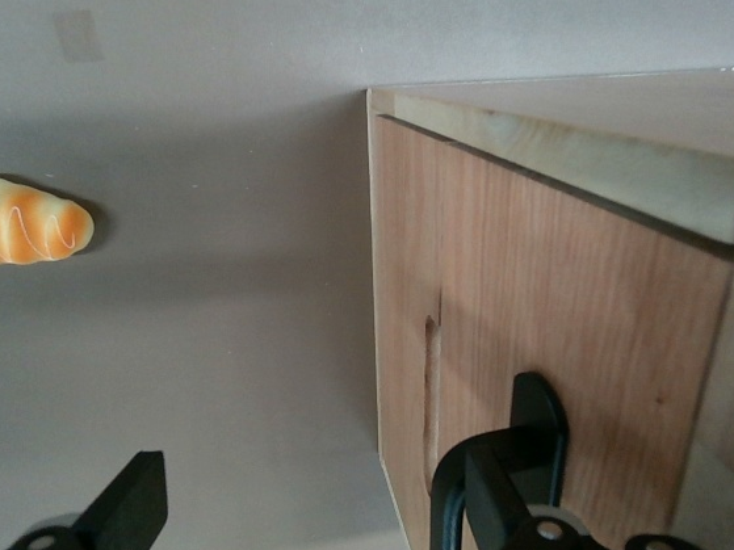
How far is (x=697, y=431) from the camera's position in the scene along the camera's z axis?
0.097m

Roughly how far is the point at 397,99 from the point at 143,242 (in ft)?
0.702

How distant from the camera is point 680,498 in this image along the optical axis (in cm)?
10.4

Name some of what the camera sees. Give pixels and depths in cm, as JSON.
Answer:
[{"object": "black handle", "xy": [533, 408], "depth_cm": 15.8}]

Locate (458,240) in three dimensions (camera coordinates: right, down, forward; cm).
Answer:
(3.9, -1.5, 21.8)

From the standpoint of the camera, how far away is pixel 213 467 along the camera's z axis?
1.499ft

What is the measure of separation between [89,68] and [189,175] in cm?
9.0

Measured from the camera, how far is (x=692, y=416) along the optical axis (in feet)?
0.322

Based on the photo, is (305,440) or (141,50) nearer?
(141,50)

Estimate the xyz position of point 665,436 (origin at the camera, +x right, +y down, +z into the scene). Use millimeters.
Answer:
(62, 33, 107)

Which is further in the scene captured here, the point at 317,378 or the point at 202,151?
the point at 317,378

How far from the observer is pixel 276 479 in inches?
18.72

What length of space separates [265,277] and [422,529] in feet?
0.698

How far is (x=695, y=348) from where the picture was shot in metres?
0.096

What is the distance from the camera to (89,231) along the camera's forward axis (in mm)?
347

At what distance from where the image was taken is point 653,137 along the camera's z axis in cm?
10.3

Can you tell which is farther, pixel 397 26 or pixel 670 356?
pixel 397 26

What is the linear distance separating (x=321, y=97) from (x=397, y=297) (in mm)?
151
